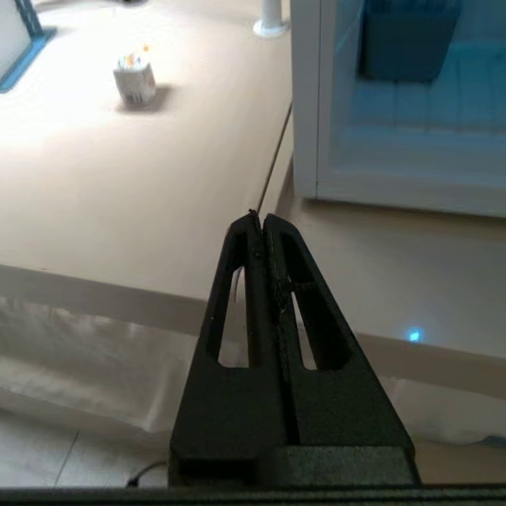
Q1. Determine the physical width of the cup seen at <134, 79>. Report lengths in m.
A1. 0.049 metres.

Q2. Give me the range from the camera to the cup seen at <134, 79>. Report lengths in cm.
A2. 58.3 centimetres.

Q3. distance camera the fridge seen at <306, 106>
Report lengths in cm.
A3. 36.6 centimetres.

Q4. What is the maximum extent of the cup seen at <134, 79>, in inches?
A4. 2.8 inches.

